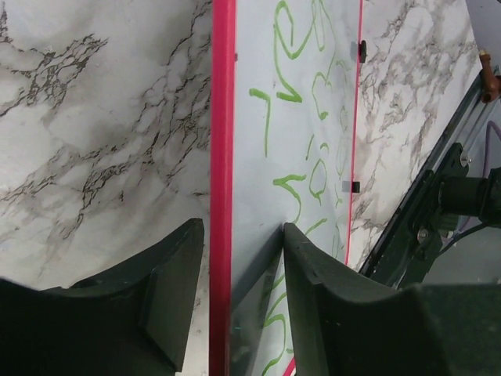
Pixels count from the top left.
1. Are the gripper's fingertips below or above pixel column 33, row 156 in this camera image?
below
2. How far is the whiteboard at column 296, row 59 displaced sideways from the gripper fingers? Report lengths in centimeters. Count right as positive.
2.8
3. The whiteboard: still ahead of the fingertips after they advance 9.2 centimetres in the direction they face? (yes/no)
no
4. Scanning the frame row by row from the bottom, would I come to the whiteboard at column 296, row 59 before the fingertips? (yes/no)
no
